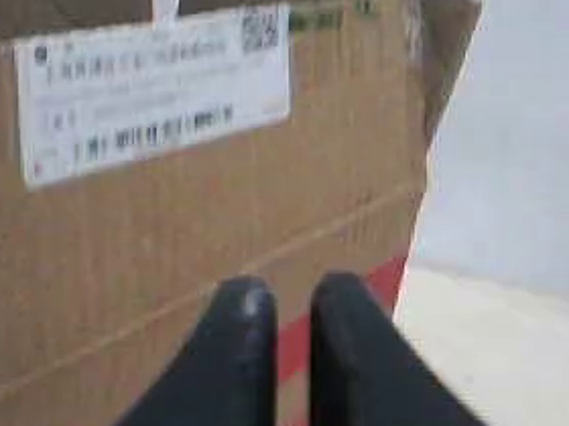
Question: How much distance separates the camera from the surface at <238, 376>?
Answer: about 9.2 cm

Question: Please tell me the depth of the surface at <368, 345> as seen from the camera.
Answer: about 9.8 cm

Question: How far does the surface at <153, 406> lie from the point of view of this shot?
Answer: about 8.6 cm

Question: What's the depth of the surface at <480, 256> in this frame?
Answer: about 75.3 cm

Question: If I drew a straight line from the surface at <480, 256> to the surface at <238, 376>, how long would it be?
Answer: about 67.8 cm

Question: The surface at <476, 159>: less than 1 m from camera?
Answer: yes

